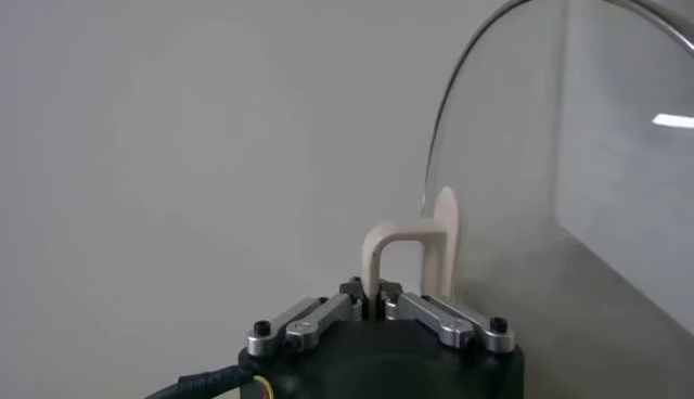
Input: Camera-to-surface at <393, 260> range?
Output: Approx. 67.9 centimeters
Input: How far is the surface at <195, 293> from me, looking through this camera?
Output: Approx. 74.1 centimeters
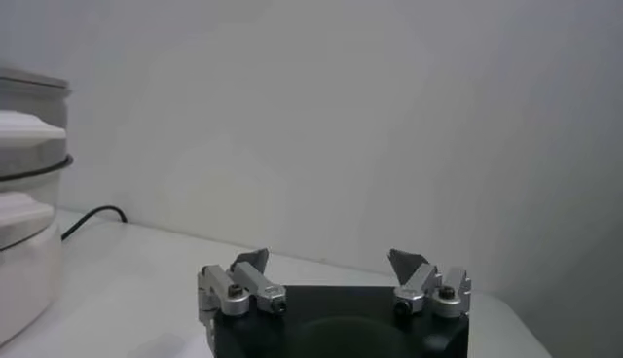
Input: Camera-to-surface at <453, 121> range?
Output: Approx. 45.7 centimeters
Input: How far is the surface at <237, 320> from me, looking through this camera?
Output: Approx. 13.8 centimeters
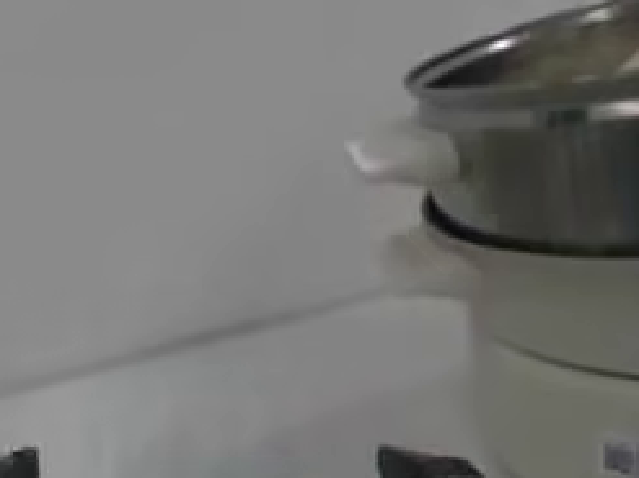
Input: Camera-to-surface at <573, 107> range?
Output: Approx. 34.9 centimeters
Input: How far is the surface at <441, 197> from me, looking through this camera?
Output: Approx. 45.1 centimeters
